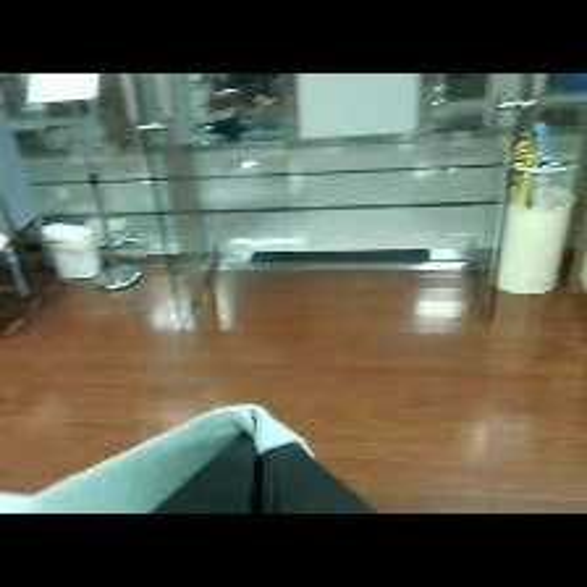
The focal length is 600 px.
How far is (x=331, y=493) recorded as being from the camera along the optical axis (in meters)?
0.14
